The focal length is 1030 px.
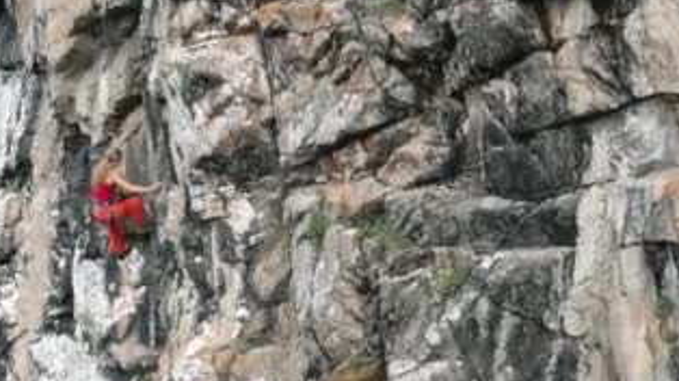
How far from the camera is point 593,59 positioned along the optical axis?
11.3 meters

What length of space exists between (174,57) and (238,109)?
127 cm

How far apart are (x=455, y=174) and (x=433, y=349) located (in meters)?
2.35

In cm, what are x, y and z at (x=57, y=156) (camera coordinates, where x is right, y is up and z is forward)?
(-474, 57, 1707)

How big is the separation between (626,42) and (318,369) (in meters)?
4.94

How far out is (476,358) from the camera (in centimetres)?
1089

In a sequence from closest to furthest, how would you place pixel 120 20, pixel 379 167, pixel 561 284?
pixel 561 284
pixel 379 167
pixel 120 20

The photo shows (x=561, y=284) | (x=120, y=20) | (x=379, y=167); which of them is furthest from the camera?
(x=120, y=20)

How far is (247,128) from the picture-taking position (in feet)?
43.1

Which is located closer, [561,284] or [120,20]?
[561,284]

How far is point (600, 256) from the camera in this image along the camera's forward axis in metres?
10.6

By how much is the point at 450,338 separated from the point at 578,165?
7.60 ft

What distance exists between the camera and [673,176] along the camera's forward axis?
10.4 m

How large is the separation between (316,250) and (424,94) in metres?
2.35

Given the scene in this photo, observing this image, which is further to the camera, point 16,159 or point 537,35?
point 16,159

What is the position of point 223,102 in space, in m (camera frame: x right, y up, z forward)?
(-1.49, 1.12, 13.23)

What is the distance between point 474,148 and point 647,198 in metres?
2.43

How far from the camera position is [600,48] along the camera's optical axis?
1129 centimetres

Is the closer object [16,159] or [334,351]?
[334,351]

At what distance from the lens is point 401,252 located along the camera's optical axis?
11.7 metres

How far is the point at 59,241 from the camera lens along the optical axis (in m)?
16.4

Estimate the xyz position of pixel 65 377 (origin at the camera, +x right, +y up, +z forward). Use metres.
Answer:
(-4.21, -2.87, 15.48)

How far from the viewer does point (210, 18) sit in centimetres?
1403
